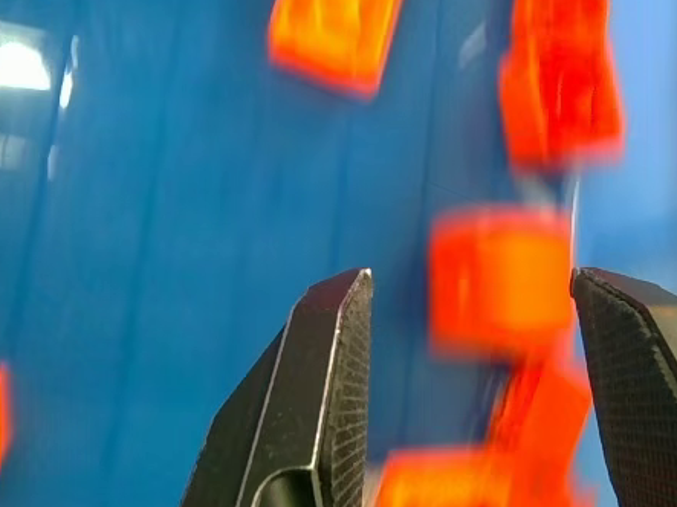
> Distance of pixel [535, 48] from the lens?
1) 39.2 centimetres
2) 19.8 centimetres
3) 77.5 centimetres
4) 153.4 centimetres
2
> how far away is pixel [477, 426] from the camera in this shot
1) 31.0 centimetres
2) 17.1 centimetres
2
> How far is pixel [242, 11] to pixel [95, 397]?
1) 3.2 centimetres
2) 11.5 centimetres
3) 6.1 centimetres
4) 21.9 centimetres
2
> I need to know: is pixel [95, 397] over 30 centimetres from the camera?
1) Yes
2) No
2
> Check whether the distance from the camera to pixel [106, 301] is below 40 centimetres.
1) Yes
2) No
1
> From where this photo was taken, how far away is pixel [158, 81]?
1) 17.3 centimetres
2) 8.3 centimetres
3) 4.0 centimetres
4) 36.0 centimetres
1
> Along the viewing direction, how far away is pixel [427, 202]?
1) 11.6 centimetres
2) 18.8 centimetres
2
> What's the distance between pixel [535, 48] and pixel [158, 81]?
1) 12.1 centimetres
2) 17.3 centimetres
1
